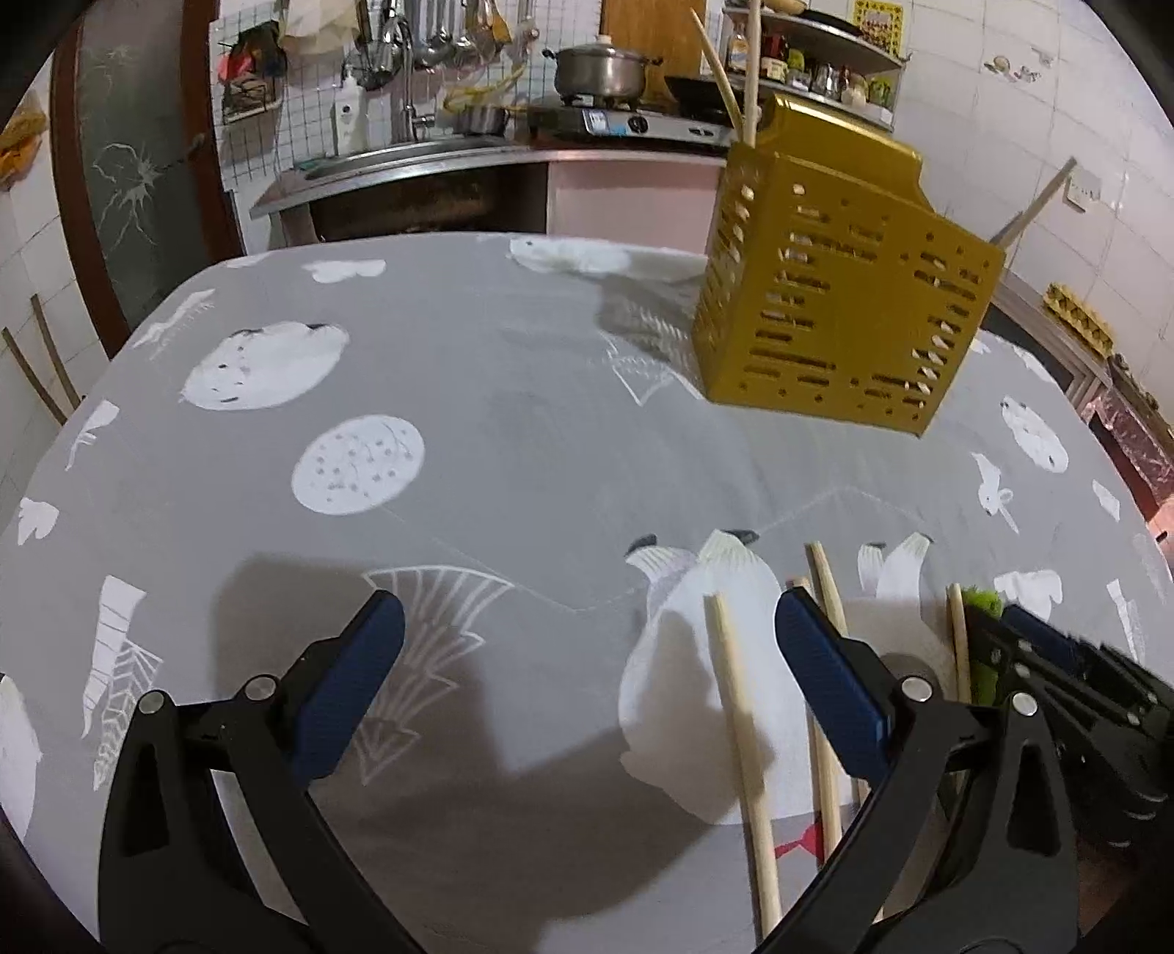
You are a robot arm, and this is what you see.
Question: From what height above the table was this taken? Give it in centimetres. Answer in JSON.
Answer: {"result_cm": 13.9}

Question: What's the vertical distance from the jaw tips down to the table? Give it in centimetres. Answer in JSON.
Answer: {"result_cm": 1.9}

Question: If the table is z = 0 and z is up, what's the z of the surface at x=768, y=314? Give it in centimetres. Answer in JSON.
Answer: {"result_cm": 5.0}

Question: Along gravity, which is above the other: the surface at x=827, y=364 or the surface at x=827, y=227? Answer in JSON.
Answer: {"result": "surface at x=827, y=227"}

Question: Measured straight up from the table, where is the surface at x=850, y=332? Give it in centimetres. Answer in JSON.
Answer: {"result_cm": 5.3}

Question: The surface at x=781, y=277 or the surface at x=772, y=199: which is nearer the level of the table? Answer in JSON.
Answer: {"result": "surface at x=781, y=277"}

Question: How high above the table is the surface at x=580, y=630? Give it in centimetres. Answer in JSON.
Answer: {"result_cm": 0.0}

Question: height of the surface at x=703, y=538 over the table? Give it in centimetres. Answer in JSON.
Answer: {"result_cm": 0.0}

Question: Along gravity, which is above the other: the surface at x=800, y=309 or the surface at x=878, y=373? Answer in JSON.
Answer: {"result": "surface at x=800, y=309"}

